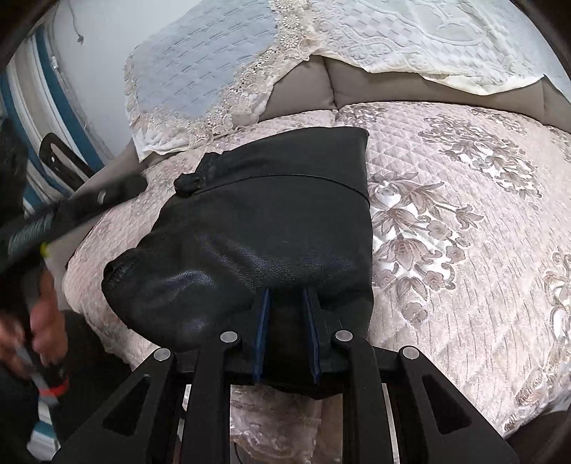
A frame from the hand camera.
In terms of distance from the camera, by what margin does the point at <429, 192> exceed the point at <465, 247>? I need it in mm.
about 55 millimeters
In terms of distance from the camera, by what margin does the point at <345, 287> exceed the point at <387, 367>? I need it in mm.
about 64 millimeters
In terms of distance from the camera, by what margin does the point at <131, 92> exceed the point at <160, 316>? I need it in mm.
about 417 millimeters
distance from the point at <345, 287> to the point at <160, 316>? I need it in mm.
about 122 millimeters
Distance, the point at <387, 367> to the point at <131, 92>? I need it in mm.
about 983 millimeters
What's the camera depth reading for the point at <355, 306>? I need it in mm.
about 120 millimeters
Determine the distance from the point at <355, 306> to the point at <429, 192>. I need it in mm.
about 155 millimeters
